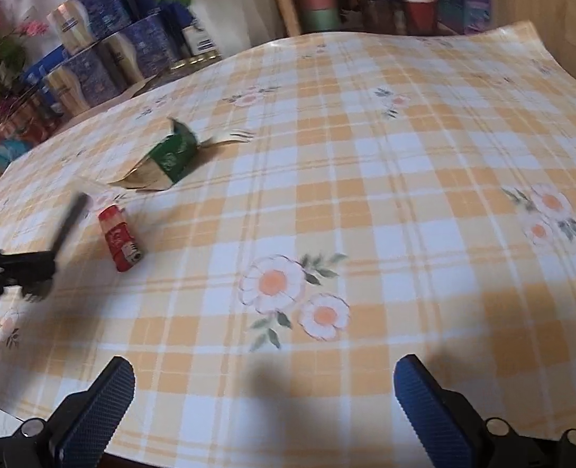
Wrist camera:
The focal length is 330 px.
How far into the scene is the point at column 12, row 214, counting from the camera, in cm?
About 37.9cm.
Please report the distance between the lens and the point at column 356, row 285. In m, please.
About 0.175m.
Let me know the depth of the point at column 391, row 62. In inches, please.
About 15.0in.
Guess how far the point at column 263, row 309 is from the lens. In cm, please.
About 17.8cm.
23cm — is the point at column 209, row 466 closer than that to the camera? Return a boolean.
True
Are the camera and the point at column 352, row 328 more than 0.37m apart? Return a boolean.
False
